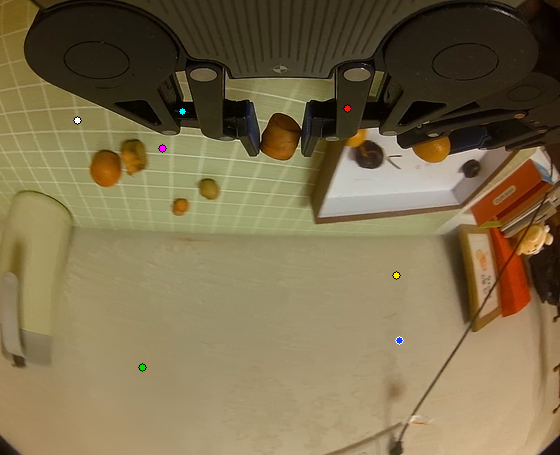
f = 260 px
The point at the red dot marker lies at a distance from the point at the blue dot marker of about 62 centimetres.
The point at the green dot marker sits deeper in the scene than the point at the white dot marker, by 14 centimetres.
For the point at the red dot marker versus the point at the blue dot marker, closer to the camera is the point at the red dot marker.
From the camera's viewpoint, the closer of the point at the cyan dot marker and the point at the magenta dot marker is the point at the cyan dot marker.
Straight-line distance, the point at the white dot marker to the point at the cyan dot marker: 23 centimetres.
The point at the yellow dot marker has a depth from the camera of 61 centimetres.
